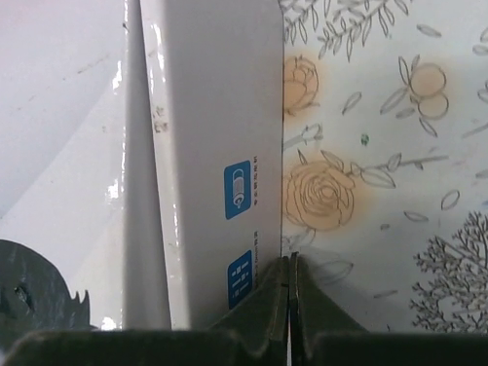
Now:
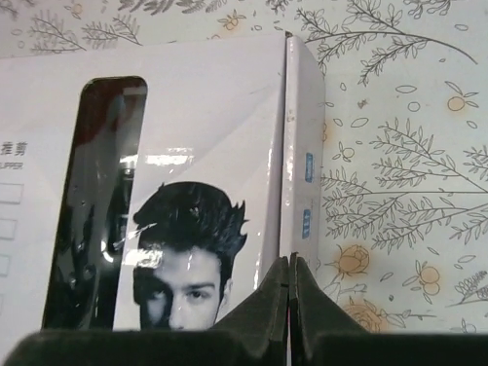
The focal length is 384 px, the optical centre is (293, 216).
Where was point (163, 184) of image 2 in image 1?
out of view
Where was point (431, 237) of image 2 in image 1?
[423, 2]
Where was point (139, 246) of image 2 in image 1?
out of view
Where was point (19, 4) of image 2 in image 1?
out of view
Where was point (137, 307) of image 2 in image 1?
out of view
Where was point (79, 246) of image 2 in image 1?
out of view
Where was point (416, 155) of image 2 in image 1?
out of view
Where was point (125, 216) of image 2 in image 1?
out of view
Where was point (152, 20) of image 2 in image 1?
out of view
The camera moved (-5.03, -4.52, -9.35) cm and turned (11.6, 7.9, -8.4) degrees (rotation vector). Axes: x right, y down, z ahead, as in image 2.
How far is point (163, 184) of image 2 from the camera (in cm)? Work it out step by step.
Same point in image 1: out of view, so can't triangulate
Depth: about 18.4 cm
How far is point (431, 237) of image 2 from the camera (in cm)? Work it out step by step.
Same point in image 1: (423, 2)
Lens distortion: small
With the camera's turn undone = (423, 2) rotated by (-11.6, -7.9, 8.4) degrees = (379, 115)
Disparity in y = 115 - 237 = -122 px
Pixels from centre = 115 - 216 = -101 px
Depth = (focal length * move down - pixels from centre * move ahead) / disparity = (384 * (-4.52) - (-101) * (-9.35)) / (-122) = (-1735.68 - 944.35) / (-122) = -2680.03 / (-122) = 22.0 cm
